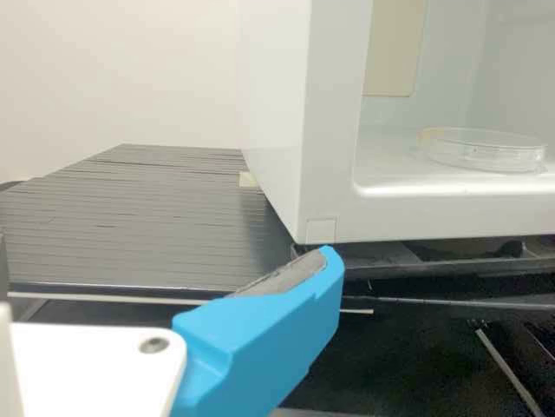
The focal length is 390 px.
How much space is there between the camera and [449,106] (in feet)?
1.692

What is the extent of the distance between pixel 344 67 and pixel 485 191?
12.5 centimetres

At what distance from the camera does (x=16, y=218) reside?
387mm

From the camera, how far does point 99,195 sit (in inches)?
18.32

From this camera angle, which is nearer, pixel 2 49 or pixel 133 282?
pixel 133 282

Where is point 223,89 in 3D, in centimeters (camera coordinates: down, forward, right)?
(-28.4, 93.7, -12.9)

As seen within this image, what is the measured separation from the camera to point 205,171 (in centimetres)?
59.9

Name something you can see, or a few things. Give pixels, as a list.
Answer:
- round clear dish (486, 155)

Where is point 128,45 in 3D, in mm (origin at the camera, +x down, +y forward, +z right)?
(-371, 900, -340)

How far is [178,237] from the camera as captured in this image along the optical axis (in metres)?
0.354

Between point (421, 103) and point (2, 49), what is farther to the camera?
point (2, 49)

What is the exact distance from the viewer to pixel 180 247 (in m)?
0.332

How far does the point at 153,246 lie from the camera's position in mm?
333

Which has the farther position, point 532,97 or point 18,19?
point 18,19

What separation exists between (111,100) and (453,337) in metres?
0.870

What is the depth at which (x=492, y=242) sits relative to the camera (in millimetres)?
285

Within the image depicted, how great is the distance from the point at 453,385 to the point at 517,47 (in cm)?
38.0

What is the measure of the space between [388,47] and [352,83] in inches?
12.15
